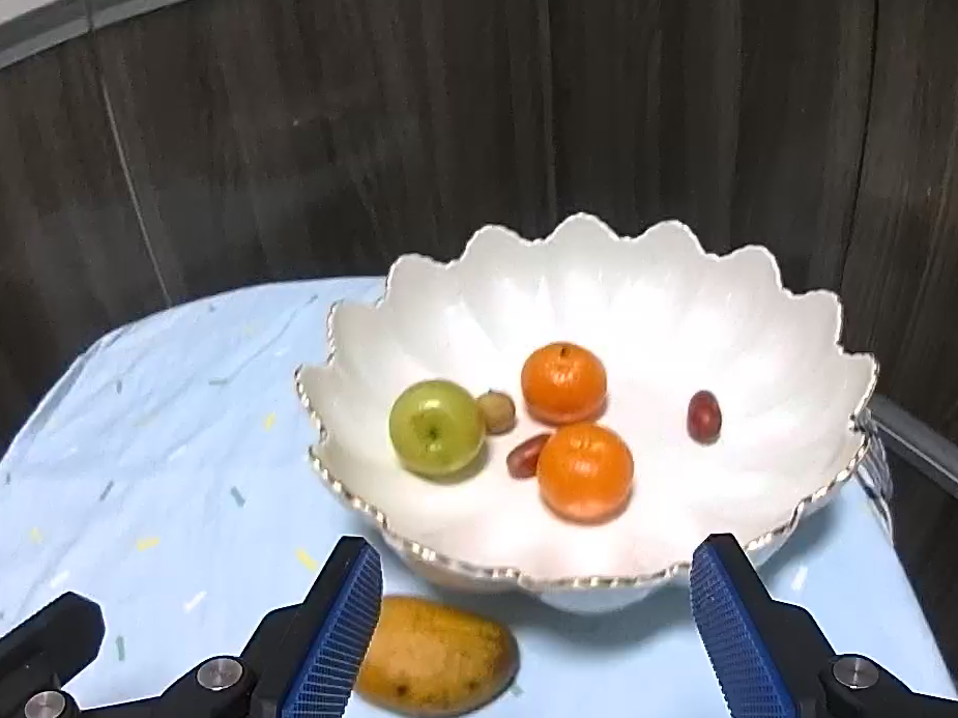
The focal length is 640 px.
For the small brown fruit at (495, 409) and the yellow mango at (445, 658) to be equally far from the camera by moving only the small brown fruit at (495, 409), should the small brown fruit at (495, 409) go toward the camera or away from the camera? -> Toward the camera
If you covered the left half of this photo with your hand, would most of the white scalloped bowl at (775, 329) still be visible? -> Yes
